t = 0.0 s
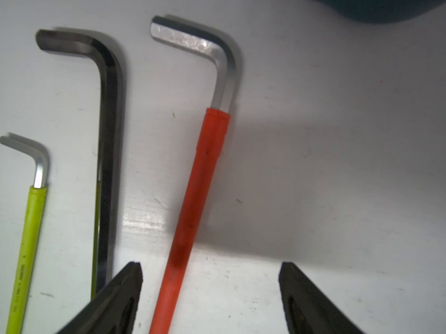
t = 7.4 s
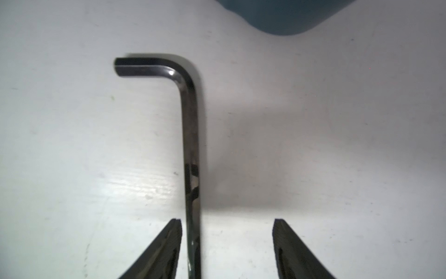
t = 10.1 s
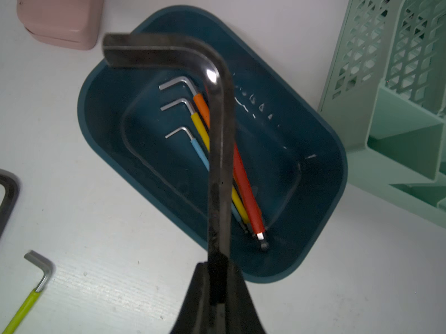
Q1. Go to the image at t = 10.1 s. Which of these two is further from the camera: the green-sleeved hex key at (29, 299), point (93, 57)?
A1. Point (93, 57).

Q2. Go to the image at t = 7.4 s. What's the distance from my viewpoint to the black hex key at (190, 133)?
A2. 4.2 in.

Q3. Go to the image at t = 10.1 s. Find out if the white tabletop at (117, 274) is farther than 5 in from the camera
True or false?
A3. True.

